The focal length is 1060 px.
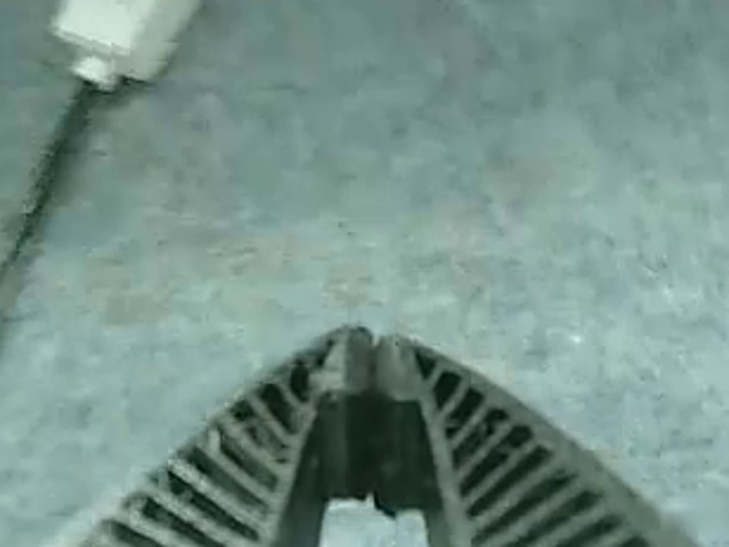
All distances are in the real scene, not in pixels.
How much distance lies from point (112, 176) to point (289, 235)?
60 mm

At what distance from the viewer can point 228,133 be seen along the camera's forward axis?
314mm

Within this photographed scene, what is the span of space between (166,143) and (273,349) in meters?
0.074

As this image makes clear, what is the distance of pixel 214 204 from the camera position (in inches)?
12.08

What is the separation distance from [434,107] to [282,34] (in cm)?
5.6

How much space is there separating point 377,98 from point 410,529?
0.390 ft

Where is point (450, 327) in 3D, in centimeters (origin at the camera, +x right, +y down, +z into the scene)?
(2.2, 1.4, 27.6)

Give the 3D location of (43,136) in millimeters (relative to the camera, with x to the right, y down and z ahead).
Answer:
(-96, -42, 330)

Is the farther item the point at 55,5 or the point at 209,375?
the point at 55,5

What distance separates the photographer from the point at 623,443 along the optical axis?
0.838 feet

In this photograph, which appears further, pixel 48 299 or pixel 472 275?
pixel 48 299

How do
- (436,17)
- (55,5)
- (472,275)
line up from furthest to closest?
(55,5)
(436,17)
(472,275)

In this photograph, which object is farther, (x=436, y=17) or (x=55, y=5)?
(x=55, y=5)

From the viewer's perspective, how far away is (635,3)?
0.293 meters

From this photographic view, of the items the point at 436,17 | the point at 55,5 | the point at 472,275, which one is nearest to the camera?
the point at 472,275

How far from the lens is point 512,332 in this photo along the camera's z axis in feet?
0.891

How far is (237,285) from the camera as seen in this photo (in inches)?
11.66

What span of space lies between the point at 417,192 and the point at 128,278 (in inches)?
3.30

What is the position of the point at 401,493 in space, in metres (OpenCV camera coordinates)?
(0.004, 0.022, 0.109)

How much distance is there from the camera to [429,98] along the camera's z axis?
0.301 meters

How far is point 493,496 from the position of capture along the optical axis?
94mm

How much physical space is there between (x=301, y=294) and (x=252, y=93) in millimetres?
67

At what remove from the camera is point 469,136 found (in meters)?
0.293
